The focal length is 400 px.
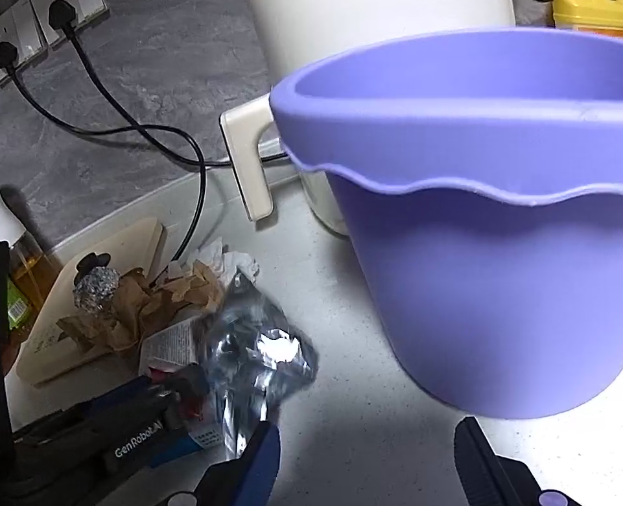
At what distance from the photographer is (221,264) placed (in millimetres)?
369

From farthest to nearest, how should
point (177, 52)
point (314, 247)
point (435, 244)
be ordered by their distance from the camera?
1. point (177, 52)
2. point (314, 247)
3. point (435, 244)

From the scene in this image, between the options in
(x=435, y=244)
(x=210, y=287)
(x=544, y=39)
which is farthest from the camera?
(x=210, y=287)

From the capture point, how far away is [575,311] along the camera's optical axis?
10.8cm

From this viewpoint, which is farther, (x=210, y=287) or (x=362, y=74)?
(x=210, y=287)

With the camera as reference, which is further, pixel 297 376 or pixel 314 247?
pixel 314 247

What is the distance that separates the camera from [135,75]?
417mm

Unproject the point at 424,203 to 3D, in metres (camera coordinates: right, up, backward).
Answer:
(0.029, 0.014, -0.103)

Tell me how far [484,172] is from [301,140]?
0.187 ft

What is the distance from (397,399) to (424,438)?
31 mm

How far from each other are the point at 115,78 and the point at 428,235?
18.09 inches

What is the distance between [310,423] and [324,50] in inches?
9.22

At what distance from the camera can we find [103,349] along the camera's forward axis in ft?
1.049

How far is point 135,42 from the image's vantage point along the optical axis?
1.293 feet

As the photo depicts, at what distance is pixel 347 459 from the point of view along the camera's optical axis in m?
0.188

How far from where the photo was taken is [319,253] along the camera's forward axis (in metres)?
0.350

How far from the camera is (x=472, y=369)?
0.151 m

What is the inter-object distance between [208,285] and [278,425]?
0.123 meters

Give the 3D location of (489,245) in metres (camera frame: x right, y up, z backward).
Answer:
(0.048, 0.003, -0.101)

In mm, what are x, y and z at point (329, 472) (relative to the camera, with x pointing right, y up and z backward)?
(7, -113, -185)

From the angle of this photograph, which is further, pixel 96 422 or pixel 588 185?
pixel 96 422

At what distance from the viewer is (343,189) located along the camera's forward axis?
0.435ft

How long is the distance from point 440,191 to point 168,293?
266 millimetres
